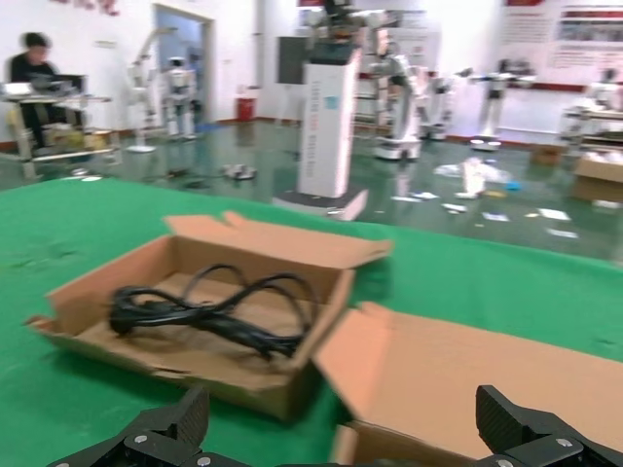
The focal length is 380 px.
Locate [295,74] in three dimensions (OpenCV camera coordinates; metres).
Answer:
(-0.309, -2.742, 6.454)

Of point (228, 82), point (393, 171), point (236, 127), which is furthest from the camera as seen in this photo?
point (236, 127)

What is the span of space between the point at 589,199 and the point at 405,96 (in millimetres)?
2509

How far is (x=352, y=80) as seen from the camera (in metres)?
2.426

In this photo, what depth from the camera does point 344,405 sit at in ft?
1.056

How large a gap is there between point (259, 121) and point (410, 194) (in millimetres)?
4341

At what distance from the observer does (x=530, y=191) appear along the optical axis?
13.946ft

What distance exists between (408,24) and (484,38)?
1181 millimetres

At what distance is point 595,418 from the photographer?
0.967 ft

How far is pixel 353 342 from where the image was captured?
0.329 metres

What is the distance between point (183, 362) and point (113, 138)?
4.865 m

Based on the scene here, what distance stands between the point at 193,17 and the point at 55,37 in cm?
216.2

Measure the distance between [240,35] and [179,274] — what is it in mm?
7034

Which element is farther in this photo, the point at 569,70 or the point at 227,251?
the point at 569,70

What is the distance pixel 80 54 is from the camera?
454.3 cm

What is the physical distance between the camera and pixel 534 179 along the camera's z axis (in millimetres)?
4841

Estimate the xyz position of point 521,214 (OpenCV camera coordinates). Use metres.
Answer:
(1.887, -0.194, 3.445)

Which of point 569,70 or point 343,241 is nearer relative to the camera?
point 343,241

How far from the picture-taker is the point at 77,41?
14.681ft

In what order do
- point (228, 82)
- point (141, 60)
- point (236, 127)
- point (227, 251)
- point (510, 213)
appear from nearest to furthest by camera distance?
point (227, 251)
point (510, 213)
point (141, 60)
point (228, 82)
point (236, 127)

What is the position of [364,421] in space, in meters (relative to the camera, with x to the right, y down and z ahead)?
(0.032, 0.118, 0.241)

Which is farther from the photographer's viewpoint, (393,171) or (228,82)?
(228,82)

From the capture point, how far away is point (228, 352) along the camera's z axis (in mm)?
372
